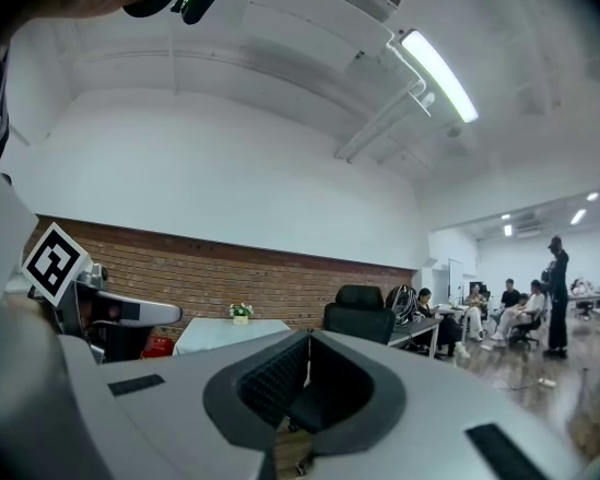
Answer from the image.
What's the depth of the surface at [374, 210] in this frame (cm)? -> approximately 210 cm
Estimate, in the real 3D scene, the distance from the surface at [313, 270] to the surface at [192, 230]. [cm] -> approximately 121 cm
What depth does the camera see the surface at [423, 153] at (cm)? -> approximately 214 cm
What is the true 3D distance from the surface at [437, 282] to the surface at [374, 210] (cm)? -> approximately 210 cm
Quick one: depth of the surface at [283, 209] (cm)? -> approximately 158 cm
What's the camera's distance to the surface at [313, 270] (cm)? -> approximately 174 cm
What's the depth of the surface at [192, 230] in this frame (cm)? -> approximately 123 cm
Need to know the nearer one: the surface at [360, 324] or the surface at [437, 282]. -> the surface at [360, 324]
